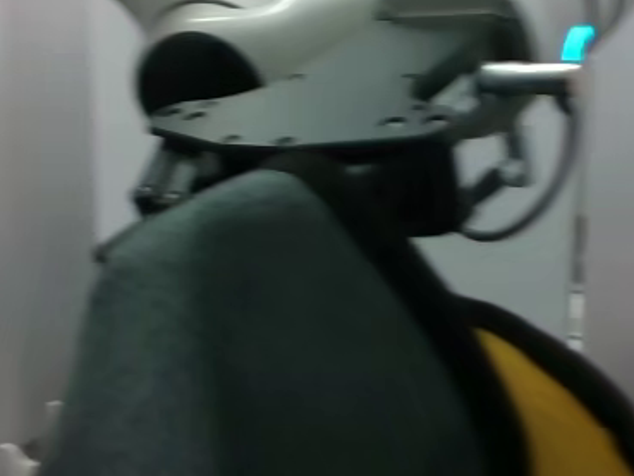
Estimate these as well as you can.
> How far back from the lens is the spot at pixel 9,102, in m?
2.76 meters.
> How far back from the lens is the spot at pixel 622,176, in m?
0.72 meters.
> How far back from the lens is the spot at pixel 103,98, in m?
0.84 meters.
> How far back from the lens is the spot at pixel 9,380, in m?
2.84 meters.
